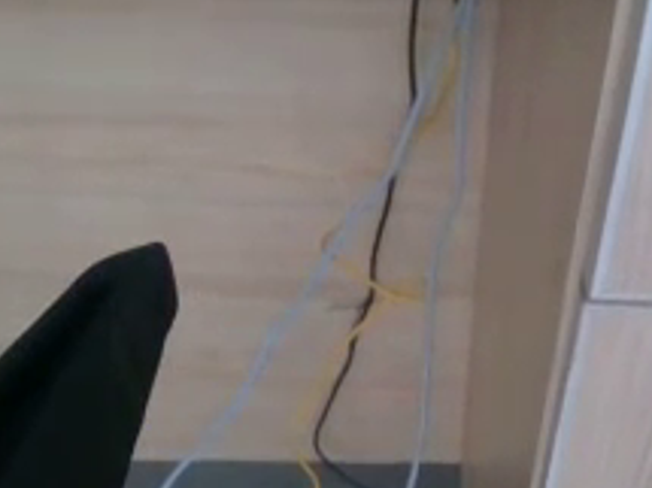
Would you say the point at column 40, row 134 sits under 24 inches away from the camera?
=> No
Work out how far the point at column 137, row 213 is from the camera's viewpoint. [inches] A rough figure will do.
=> 38 inches
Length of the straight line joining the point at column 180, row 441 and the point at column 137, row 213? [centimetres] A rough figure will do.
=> 37 centimetres
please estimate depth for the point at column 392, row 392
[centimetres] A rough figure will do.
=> 112 centimetres
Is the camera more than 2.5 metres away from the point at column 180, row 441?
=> No
